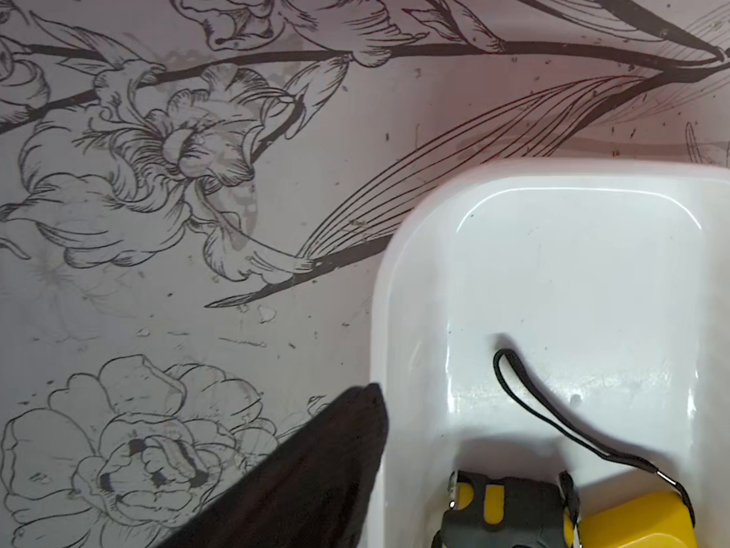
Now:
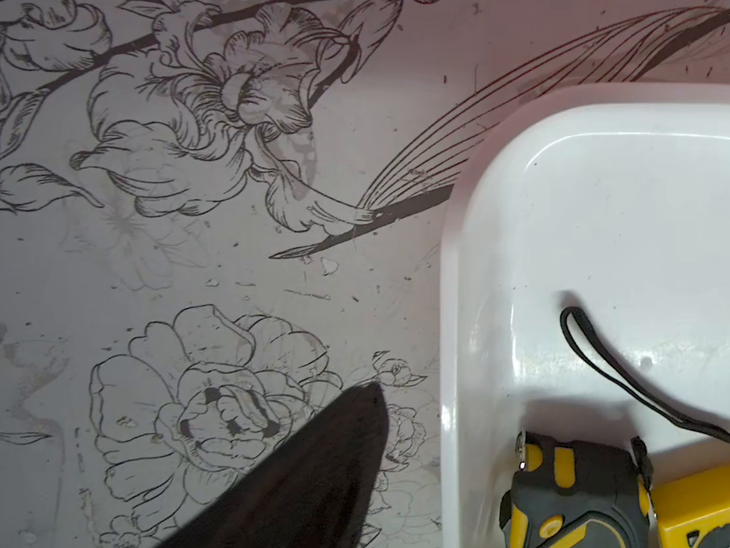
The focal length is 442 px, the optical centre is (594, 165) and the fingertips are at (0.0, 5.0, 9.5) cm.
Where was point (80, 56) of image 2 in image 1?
[14, 110]
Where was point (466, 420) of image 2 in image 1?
[397, 462]
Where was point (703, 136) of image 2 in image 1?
[627, 191]
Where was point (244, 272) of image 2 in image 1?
[177, 321]
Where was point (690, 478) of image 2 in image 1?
[614, 508]
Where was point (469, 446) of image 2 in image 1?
[400, 487]
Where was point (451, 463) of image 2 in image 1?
[379, 505]
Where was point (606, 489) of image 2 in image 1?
[532, 524]
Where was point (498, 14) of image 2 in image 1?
[439, 78]
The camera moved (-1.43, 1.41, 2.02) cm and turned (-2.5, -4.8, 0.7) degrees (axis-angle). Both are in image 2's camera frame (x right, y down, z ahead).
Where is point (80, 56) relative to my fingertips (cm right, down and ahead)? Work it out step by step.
Same point in image 1: (14, 110)
Lens distortion: small, but non-square pixels can throw off triangulation
Estimated depth ≈ 17.3 cm
Right of the camera ≈ -20.2 cm
Down from the camera ≈ -4.0 cm
Offset = (right, down, depth) - fingertips = (-20.2, -4.0, 17.3) - (0.0, 5.0, 9.5) = (-20.2, -9.0, 7.8) cm
If I closed now, would that point be between the fingertips? no
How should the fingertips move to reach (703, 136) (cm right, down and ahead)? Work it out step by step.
Same point in image 1: (627, 191)
Lens distortion: small
With the camera's turn undone = (627, 191) rotated by (2.5, 4.8, -0.7) degrees = (665, 171)
Shift in x = 665 - 703 = -38 px
Pixels from centre = 665 - 594 = 71 px
Depth = (focal length · move right - pixels from centre · move ahead) / shift = (442 · (-1.43) - 71 · 2.02) / (-38) = (-632.06 - 143.42) / (-38) = -775.48 / (-38) = 20.4 cm
Right of the camera = (x - centre x) · depth / focal length = (703 - 594) · 20.4 / 442 = 5.0 cm
Down from the camera = (y - centre y) · depth / focal length = (136 - 165) · 20.4 / 442 = -1.3 cm
Offset = (right, down, depth) - fingertips = (5.0, -1.3, 20.4) - (0.0, 5.0, 9.5) = (5.0, -6.3, 10.9) cm
If I closed now, would that point be between the fingertips? no
